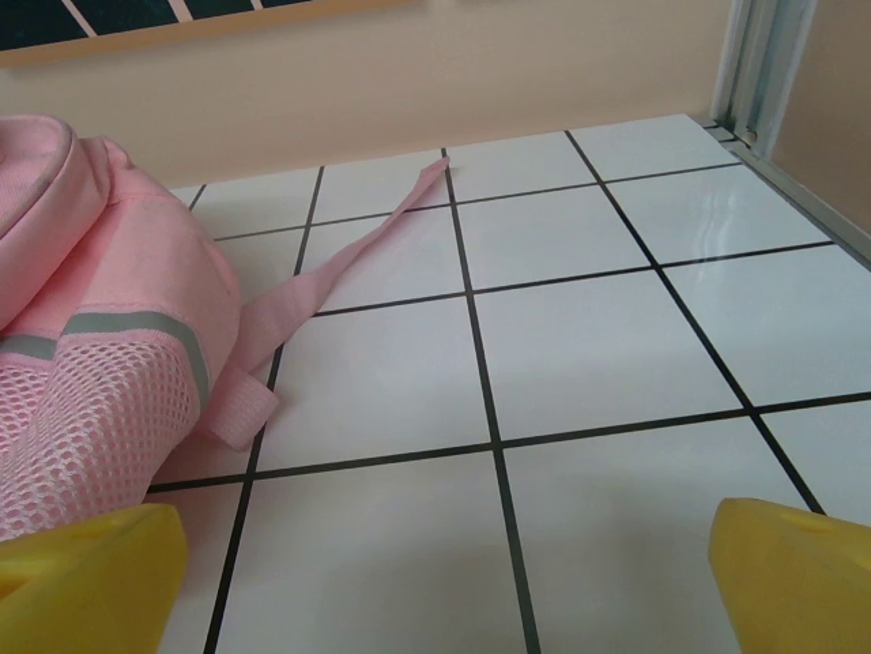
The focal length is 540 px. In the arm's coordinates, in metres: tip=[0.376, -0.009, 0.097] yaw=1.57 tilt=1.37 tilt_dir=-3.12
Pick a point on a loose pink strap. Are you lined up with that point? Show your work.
Loose pink strap: pixel (357, 248)
Where the gripper would land if lowered straight down: below the picture
Offset right in the picture ≈ -0.059 m
Offset up in the picture ≈ 0.237 m
Picture right, in the arm's axes = (cos(yaw), sin(yaw)) = (cos(1.57), sin(1.57)) = (0.001, 1.000)
Picture up, in the arm's axes = (-sin(yaw), cos(yaw)) = (-1.000, 0.001)
Move = offset right · picture right + offset up · picture up = -0.059 · (0.001, 1.000) + 0.237 · (-1.000, 0.001) = (-0.237, -0.059) m
Target = tip + move = (0.376, -0.009) + (-0.237, -0.059) = (0.139, -0.068) m
Distance to move = √((-0.237)² + (-0.059)²) = 0.244 m
Lined up (within 0.02 m)? 0.244 ≥ 0.02, so no
